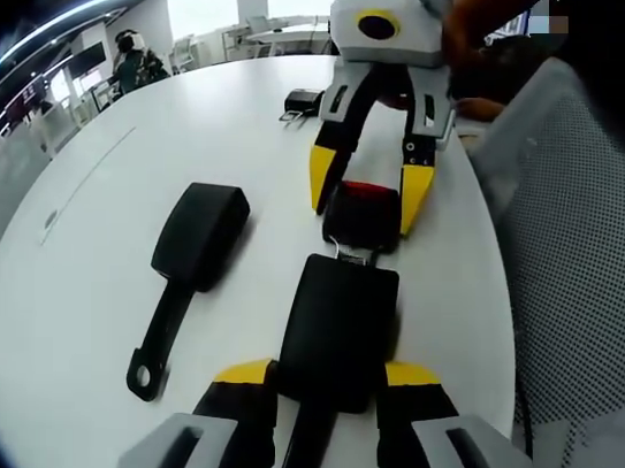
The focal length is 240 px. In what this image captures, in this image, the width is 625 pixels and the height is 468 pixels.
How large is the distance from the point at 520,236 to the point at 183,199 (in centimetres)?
27.5

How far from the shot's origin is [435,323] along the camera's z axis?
0.13m

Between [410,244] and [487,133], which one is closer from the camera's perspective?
[410,244]

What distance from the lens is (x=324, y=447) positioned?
89mm

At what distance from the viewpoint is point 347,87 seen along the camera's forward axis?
0.17 metres

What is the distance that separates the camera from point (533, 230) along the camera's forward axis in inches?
5.62

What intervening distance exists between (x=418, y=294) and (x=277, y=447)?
12.3cm

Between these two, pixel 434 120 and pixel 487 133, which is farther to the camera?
pixel 487 133

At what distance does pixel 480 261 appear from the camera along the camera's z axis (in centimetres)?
15.1

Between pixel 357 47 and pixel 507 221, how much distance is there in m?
0.20

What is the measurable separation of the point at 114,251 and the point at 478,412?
1.007ft

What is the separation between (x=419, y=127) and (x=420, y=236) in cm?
7.9

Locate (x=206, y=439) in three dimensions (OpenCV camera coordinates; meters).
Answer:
(-0.032, 0.059, 0.047)

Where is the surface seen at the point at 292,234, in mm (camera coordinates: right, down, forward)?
(-14, 0, 173)

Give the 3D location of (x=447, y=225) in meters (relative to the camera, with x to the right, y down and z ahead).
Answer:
(0.106, -0.007, 0.172)

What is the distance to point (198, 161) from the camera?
0.789ft

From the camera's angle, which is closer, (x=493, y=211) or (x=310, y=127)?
(x=493, y=211)

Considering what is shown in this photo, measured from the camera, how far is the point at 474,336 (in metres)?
0.12

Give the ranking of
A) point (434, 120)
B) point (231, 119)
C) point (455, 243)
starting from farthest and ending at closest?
point (231, 119)
point (455, 243)
point (434, 120)

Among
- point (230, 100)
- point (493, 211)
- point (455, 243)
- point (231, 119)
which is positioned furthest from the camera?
point (230, 100)

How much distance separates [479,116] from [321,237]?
83.3cm

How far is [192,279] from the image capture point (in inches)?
5.28

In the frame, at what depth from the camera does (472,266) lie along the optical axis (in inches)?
5.86
